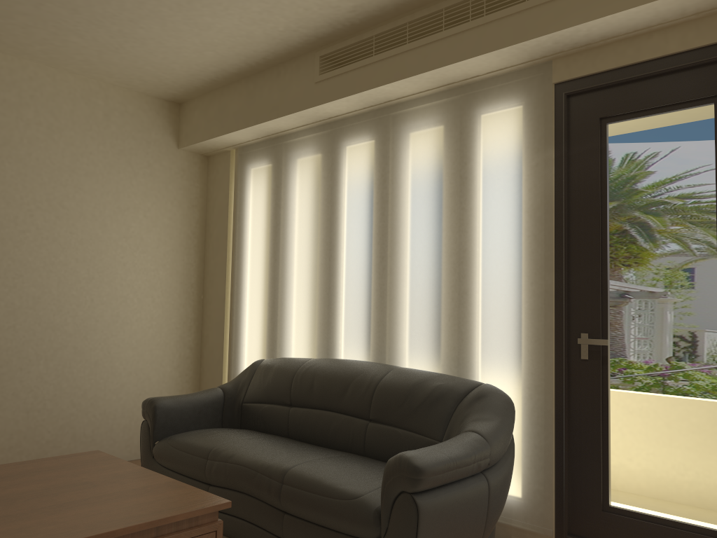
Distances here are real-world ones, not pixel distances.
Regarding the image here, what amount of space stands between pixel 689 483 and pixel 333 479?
63.4 inches

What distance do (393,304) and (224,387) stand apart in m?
1.38

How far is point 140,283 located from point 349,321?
1951 millimetres

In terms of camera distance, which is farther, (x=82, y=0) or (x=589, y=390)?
(x=82, y=0)

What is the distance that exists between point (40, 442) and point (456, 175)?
3.50 m

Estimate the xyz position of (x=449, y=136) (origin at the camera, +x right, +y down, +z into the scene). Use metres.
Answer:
(0.55, -0.80, 3.75)

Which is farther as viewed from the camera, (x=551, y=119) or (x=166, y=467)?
(x=166, y=467)

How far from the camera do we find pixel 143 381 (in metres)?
5.09

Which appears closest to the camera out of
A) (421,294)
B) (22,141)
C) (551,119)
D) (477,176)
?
(551,119)

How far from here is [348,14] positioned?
371 centimetres

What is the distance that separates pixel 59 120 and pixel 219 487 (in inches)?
119

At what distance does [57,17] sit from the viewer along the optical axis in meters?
3.83

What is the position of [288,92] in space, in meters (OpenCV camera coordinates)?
(-0.49, -1.24, 4.39)

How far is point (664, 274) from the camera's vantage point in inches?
115

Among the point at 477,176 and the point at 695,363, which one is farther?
the point at 477,176

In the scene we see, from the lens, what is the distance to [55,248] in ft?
15.2

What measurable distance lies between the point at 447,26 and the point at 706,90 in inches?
59.2

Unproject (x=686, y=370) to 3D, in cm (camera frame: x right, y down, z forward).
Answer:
(150, 47, 284)

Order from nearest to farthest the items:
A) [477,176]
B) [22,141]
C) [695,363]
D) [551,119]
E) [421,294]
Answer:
1. [695,363]
2. [551,119]
3. [477,176]
4. [421,294]
5. [22,141]

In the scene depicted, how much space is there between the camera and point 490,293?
3.49 meters

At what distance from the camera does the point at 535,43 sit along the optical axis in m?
3.13

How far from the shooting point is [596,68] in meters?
3.14

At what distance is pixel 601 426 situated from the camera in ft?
10.0
